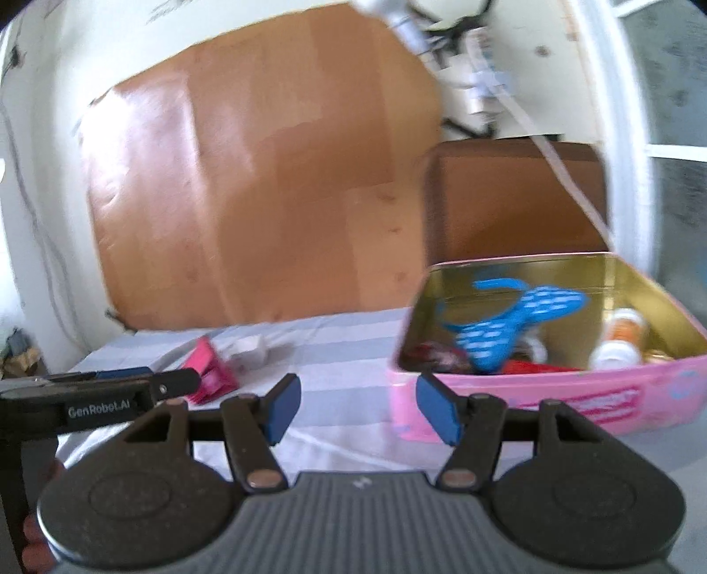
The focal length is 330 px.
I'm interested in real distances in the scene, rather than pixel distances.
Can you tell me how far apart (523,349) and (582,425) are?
28.0 centimetres

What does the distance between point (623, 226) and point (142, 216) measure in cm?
89.6

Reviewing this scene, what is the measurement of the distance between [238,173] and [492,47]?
1.555 feet

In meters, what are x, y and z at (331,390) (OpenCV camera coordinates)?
(-0.031, 0.091, 0.341)

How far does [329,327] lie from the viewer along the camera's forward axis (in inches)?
19.87

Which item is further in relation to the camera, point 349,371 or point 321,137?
point 321,137

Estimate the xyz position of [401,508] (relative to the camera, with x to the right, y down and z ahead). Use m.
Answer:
(0.006, 0.033, 0.045)

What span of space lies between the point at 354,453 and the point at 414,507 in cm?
22.4

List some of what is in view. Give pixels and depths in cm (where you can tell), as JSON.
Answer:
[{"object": "blue white-dotted toy", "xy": [499, 329], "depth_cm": 32.2}, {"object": "tin", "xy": [548, 393]}]

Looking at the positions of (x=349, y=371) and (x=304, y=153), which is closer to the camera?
(x=349, y=371)

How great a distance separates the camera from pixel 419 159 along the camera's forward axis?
460 millimetres

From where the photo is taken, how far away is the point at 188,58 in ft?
1.303

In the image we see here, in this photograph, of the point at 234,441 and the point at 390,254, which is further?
the point at 390,254

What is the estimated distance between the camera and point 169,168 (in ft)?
1.559

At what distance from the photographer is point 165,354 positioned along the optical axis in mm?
479

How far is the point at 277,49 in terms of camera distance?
395 millimetres

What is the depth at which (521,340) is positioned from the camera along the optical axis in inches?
12.56

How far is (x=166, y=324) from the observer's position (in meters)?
0.608
